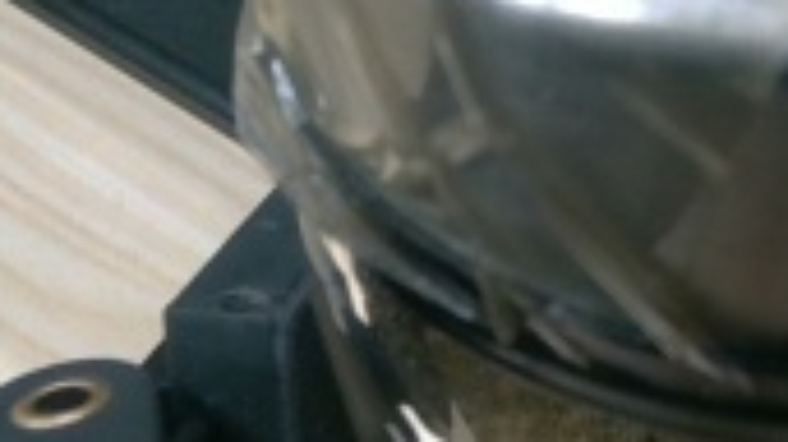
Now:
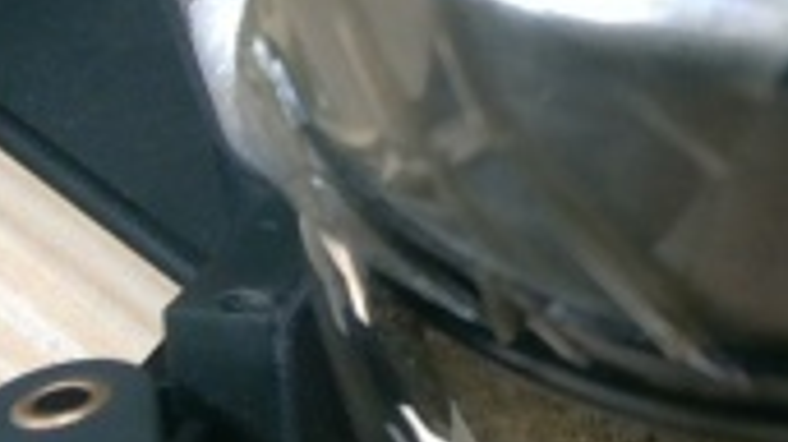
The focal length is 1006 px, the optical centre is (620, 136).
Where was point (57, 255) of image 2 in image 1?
[119, 122]
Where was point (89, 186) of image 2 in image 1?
[150, 56]
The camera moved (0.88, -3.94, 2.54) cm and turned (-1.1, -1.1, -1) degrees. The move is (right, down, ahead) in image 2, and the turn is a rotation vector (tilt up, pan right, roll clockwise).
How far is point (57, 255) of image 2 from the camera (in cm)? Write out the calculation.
Same point in image 1: (119, 122)
Lens distortion: small
Without the rotation = (119, 122) rotated by (1.1, 1.1, 1) degrees = (143, 94)
Parallax in y = 94 − 255 = -161 px
Pixels from centre = 94 − 136 = -42 px
Depth = (focal length × move down − pixels from centre × move ahead) / parallax = (1006 × (-3.94) − (-42) × 2.54) / (-161) = (-3963.64 − (-106.68)) / (-161) = -3856.96 / (-161) = 24.0 cm
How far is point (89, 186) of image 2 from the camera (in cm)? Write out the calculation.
Same point in image 1: (150, 56)
Lens distortion: small
Without the rotation = (150, 56) rotated by (1.1, 1.1, 1) degrees = (174, 29)
Parallax in y = 29 − 186 = -157 px
Pixels from centre = 29 − 136 = -107 px
Depth = (focal length × move down − pixels from centre × move ahead) / parallax = (1006 × (-3.94) − (-107) × 2.54) / (-157) = (-3963.64 − (-271.78)) / (-157) = -3691.86 / (-157) = 23.5 cm
